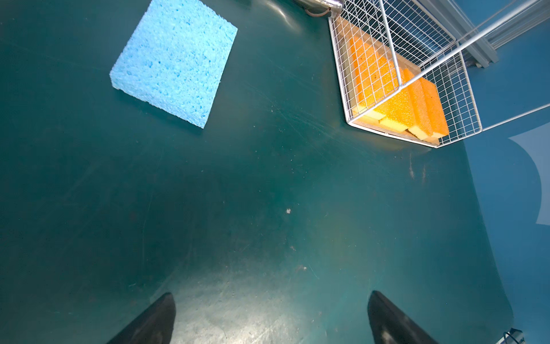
Robot, how far are your fingertips from the blue sponge? Answer in centimeters. Answer: 18.7
